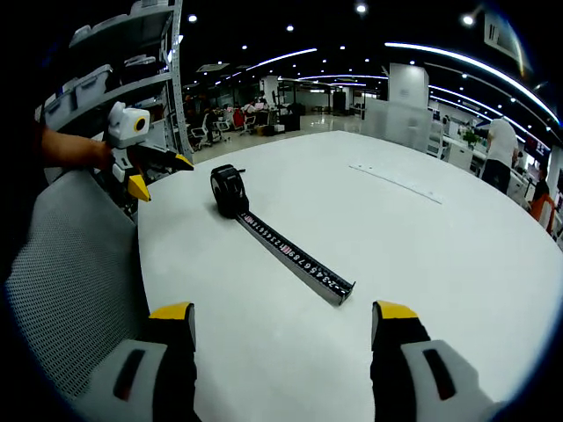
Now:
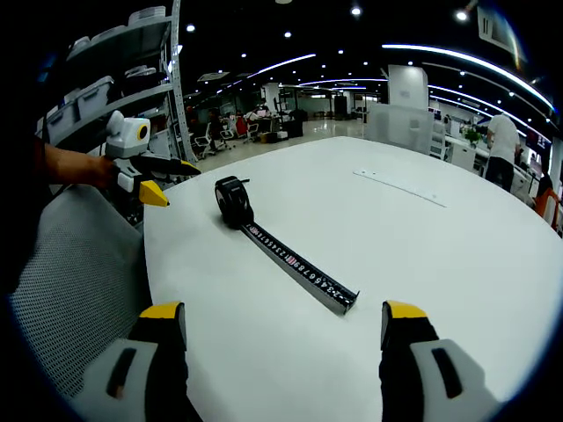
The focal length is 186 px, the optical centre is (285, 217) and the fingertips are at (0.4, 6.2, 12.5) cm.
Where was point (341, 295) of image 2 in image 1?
[336, 285]
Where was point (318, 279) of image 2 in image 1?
[314, 268]
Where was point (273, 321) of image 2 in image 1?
[267, 310]
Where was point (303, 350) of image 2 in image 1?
[298, 341]
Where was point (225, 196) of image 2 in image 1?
[221, 184]
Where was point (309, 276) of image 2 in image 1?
[304, 266]
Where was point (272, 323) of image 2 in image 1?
[266, 313]
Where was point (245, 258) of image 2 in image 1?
[240, 246]
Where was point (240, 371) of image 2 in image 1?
[234, 362]
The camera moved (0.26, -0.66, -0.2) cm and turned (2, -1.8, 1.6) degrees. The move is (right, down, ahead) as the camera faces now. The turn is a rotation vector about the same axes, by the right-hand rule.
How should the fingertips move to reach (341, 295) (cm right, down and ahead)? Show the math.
In image 1: (336, 285)
Lens distortion: small
Corrected for the turn = (336, 285) rotated by (-2, 1.8, -1.6) degrees = (345, 292)
Parallax in x = 345 - 341 = 4 px, too small to triangulate
Depth by eye: about 19.0 cm
Right of the camera: about 6.3 cm
Down from the camera: about 8.7 cm
Offset = (right, down, depth) - fingertips = (6.3, 8.7, 19.0) - (0.4, 6.2, 12.5) = (5.9, 2.5, 6.5) cm
Is that point where the fingertips would close? no
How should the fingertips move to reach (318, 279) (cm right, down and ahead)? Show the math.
In image 1: (314, 268)
Lens distortion: small
Corrected for the turn = (314, 268) rotated by (-2, 1.8, -1.6) degrees = (322, 274)
Parallax in y = 274 - 279 = -5 px, too small to triangulate
Depth by eye: about 21.5 cm
Right of the camera: about 4.1 cm
Down from the camera: about 7.5 cm
Offset = (right, down, depth) - fingertips = (4.1, 7.5, 21.5) - (0.4, 6.2, 12.5) = (3.7, 1.3, 9.0) cm
Is that point where the fingertips would close? no
